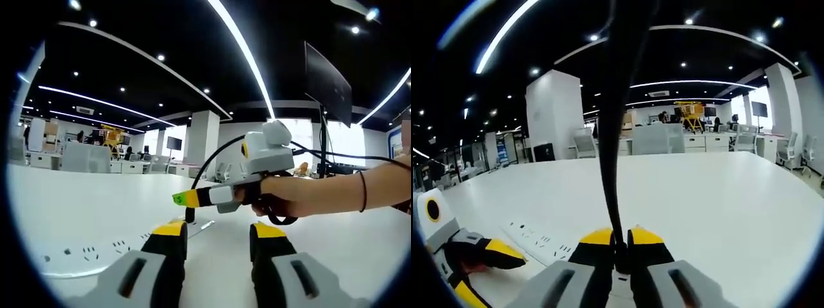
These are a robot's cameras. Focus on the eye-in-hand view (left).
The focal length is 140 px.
Question: Compute the depth of the spot at (300,117) in camera coordinates. Reply in plain English.
Answer: It's roughly 4.01 meters from the lens.

Question: The spot at (264,116) and the stand at (323,141): which one is nearer to the camera? Reply in plain English.
Answer: I'd say the stand at (323,141).

Question: I need to know: is the spot at (231,56) over 3 meters from the camera?
Answer: Nope.

Question: Camera distance of the spot at (231,103)? Reply in plain English.
Answer: Estimated at 4.17 meters.

Question: Which of these two is further from the camera: the spot at (223,221), the spot at (177,97)? Reply in plain English.
Answer: The more distant is the spot at (177,97).

Question: Distance, the spot at (300,117) to the stand at (323,141)? Reply in plain English.
Answer: About 4.40 meters.

Question: Straight-line distance, the spot at (177,97) to the spot at (231,56)? Reply in plain English.
Answer: About 2.39 meters.

